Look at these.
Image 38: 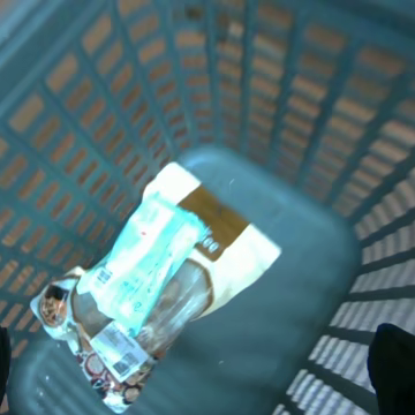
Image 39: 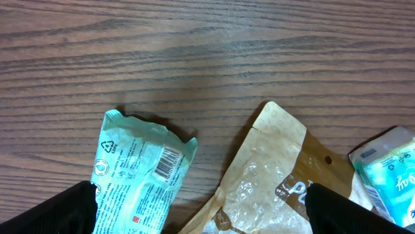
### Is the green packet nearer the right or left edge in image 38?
left

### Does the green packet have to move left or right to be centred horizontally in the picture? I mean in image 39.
right

